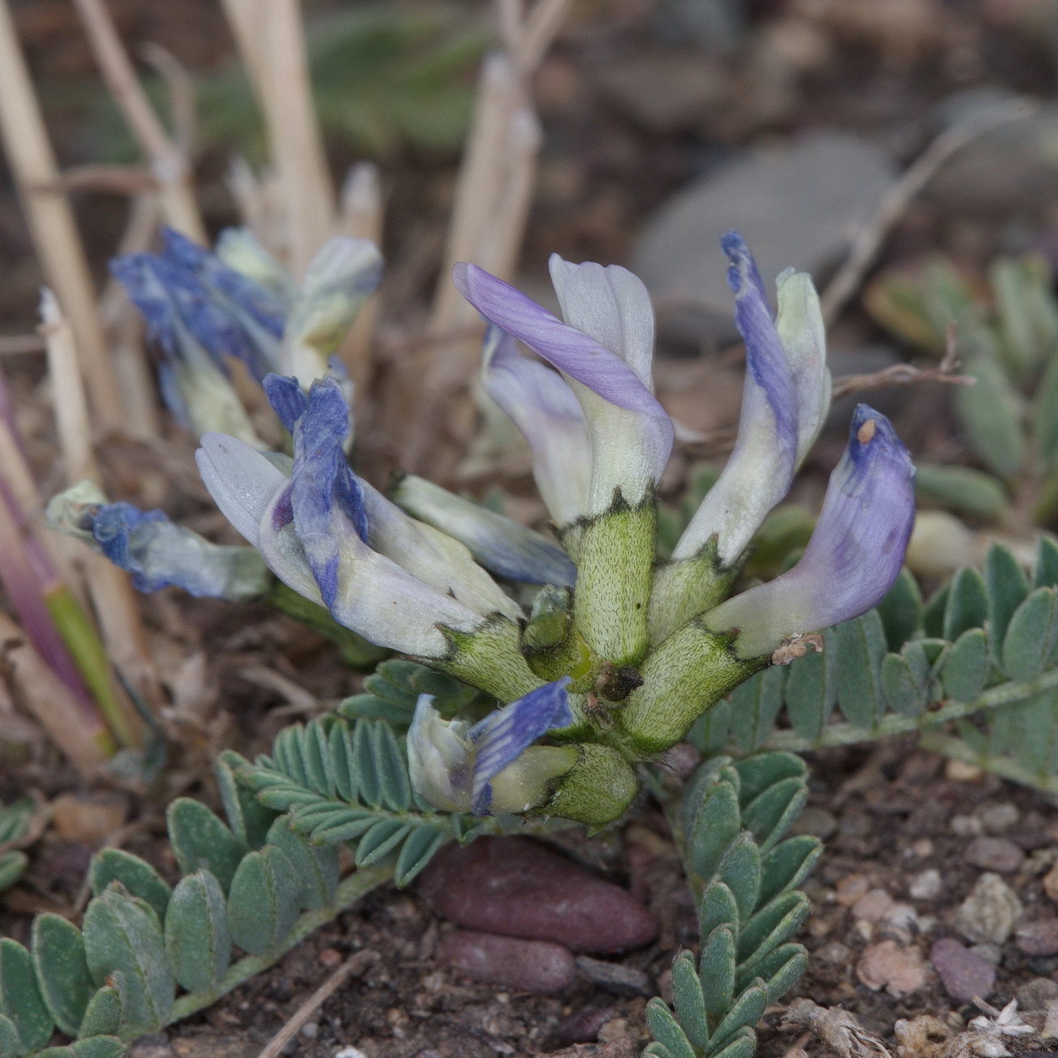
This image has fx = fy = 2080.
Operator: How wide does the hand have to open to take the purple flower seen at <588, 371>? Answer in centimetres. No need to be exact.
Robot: About 1 centimetre
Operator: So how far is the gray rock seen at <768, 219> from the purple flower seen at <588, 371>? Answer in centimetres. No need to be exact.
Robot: About 11 centimetres
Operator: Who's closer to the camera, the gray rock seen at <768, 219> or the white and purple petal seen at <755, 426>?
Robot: The white and purple petal
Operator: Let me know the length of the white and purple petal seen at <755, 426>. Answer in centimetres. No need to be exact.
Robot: About 2 centimetres
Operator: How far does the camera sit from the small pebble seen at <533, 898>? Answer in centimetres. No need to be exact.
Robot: About 13 centimetres
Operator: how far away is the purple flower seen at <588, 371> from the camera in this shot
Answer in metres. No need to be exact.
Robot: About 0.12 metres
